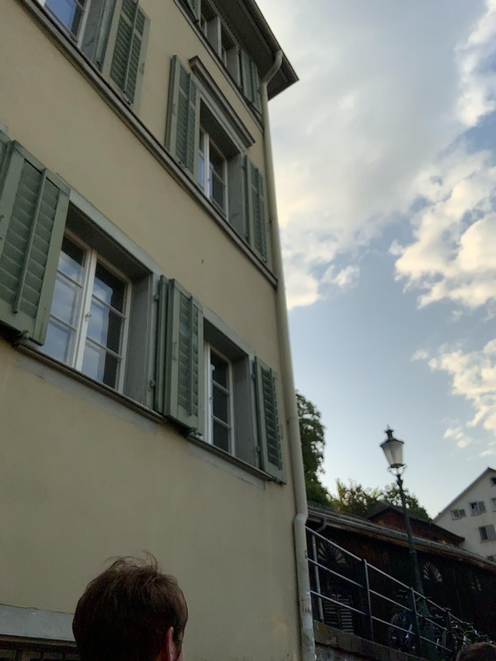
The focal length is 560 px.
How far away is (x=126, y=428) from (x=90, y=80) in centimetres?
285

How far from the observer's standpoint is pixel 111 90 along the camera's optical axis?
4.73 m

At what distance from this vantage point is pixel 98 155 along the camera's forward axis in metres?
4.29

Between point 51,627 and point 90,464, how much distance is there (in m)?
0.87

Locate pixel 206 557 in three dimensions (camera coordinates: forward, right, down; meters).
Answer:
(3.92, -0.30, 1.61)

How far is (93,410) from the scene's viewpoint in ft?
11.0

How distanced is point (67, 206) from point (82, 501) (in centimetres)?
191

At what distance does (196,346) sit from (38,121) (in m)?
2.00

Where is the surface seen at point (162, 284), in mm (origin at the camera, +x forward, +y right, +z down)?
(4434, -686, -356)

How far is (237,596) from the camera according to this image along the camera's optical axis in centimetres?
415

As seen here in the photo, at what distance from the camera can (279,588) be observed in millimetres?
4953

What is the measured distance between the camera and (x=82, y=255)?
13.7ft

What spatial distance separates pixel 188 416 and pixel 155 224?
5.47 ft

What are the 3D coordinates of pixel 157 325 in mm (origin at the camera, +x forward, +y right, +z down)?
(4266, -700, -27)

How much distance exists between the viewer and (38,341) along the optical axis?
10.0 ft

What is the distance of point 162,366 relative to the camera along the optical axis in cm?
411

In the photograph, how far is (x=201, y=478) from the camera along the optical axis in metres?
4.22

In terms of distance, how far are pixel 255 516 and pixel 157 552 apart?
57.9 inches
